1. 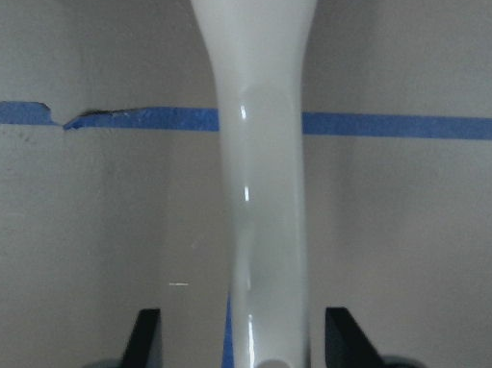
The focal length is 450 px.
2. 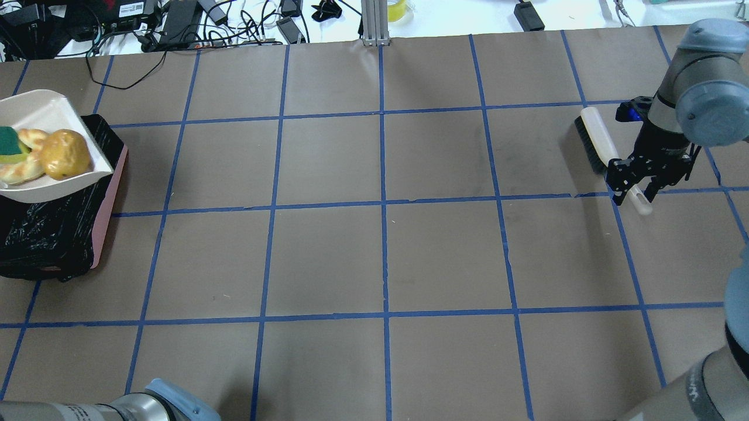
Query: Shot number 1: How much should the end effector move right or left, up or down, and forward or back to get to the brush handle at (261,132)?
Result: 0.1 centimetres right / 7.3 centimetres up / 3.9 centimetres back
